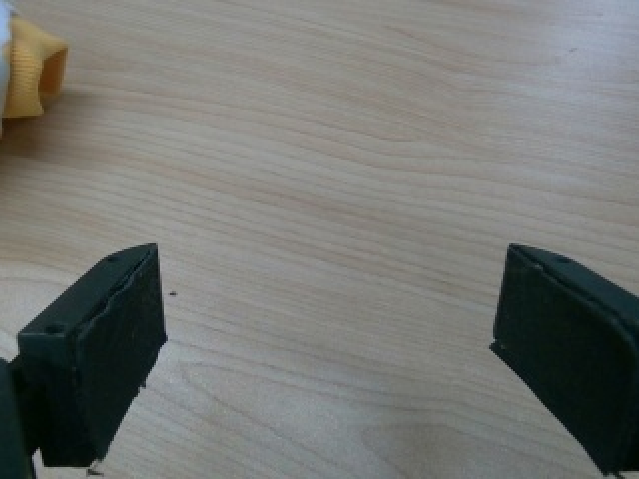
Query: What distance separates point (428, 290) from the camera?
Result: 0.155 meters.
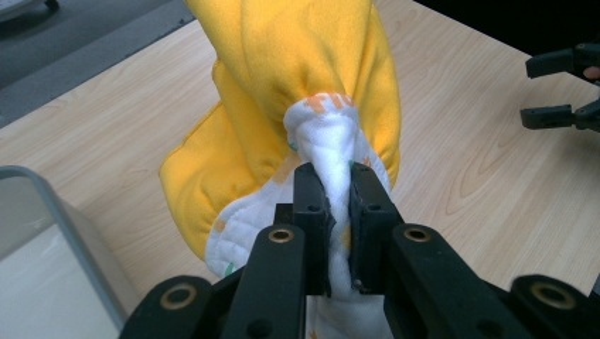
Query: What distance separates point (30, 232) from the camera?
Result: 0.304 meters.
